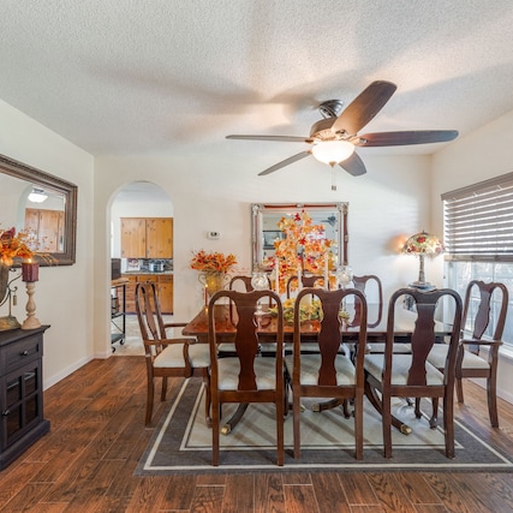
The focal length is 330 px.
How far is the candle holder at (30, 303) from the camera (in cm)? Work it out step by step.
Endpoints: (31, 282), (31, 329)
Physical size ≈ 33.1 cm
Apparent size = 329 - 282 = 47 px
Depth = focal length * physical size / apparent size = 330 * 33.1 / 47 = 232.4 cm
